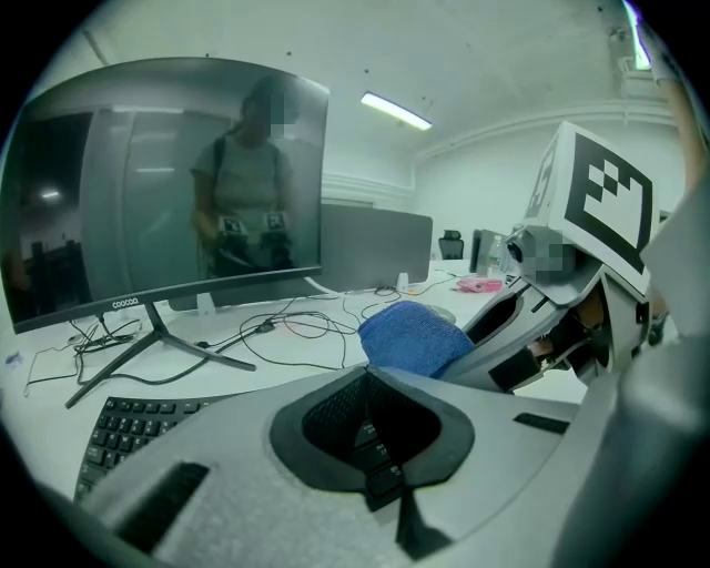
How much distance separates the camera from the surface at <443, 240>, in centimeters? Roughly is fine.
about 253 cm
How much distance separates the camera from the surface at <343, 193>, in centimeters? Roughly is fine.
about 321 cm
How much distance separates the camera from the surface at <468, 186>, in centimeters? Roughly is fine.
about 245 cm
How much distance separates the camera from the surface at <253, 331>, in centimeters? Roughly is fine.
about 26 cm
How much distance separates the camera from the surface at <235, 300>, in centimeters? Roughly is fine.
about 36 cm
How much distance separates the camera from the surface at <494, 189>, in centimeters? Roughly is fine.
about 207 cm
